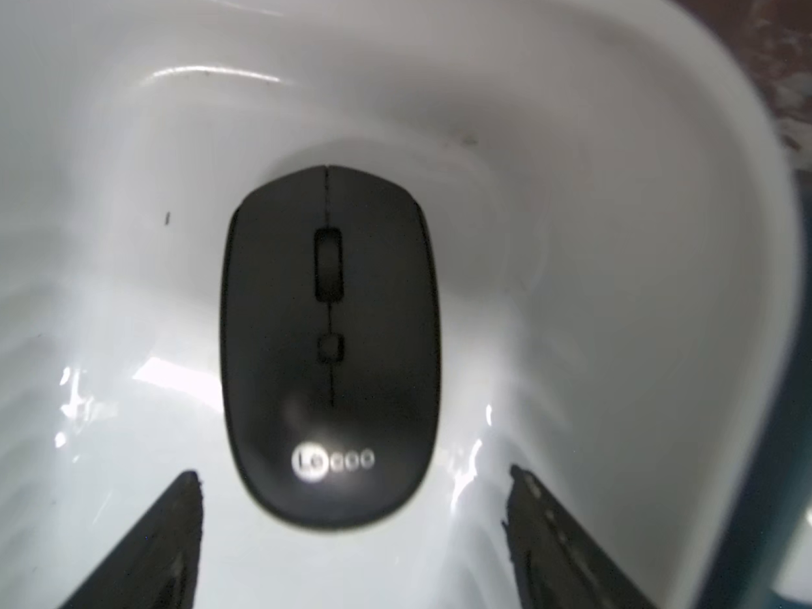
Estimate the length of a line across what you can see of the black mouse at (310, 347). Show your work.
Real span: about 5.2 cm
Edges: (221, 347), (439, 347)
Apparent span = 439 - 221 = 218 px
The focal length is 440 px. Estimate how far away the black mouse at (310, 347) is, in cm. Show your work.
Distance from the camera = focal length * real span / apparent span = 440 * 5.2 / 218 = 10.5 cm
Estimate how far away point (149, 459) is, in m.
0.140
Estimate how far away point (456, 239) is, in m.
0.131
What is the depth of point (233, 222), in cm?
10.7
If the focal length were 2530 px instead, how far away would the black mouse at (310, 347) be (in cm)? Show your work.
Distance from the camera = focal length * real span / apparent span = 2530 * 5.2 / 218 = 60.3 cm
